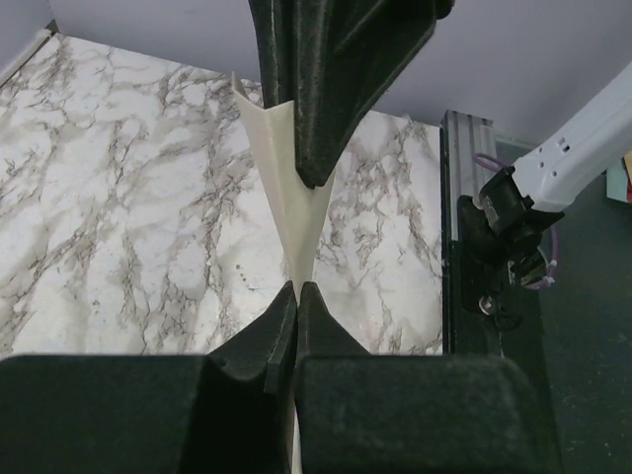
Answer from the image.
Operator: how far is pixel (31, 151) from pixel (309, 212) in real life
In cm, please. No need to be exact. Return JSON.
Robot: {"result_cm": 59}
Operator: Guess how far pixel (407, 272) is from the lens. In cm, please. No need to be exact. Return JSON.
Robot: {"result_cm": 54}
Operator: Between pixel (529, 36) and pixel (231, 204), what's the distance, in cm? No need to be exact. Return JSON.
Robot: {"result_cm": 53}
Operator: Which of pixel (309, 212) or pixel (264, 117) is the shorter distance from the camera? Return JSON.
Robot: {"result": "pixel (264, 117)"}
